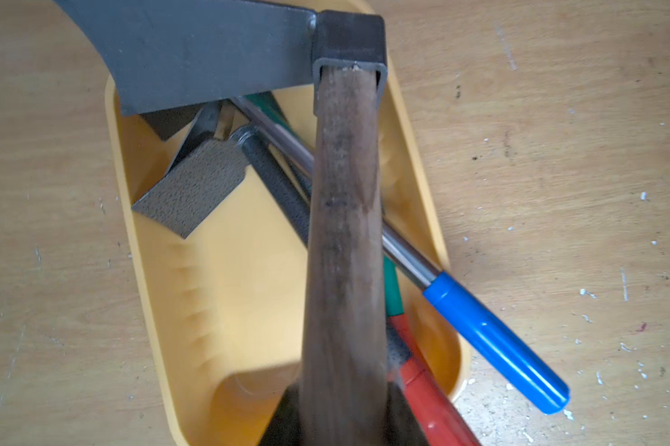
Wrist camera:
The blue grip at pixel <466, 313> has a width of 25 millimeters.
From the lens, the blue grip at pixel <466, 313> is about 213 millimeters away.
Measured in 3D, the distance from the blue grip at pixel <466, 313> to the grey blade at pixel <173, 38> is 223 millimeters.
